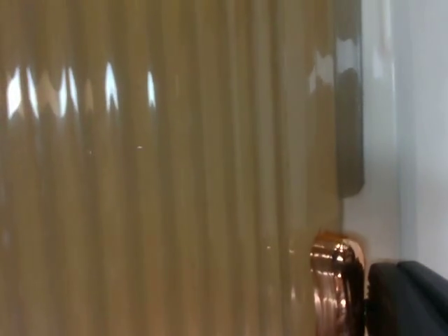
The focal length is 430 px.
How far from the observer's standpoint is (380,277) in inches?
4.75
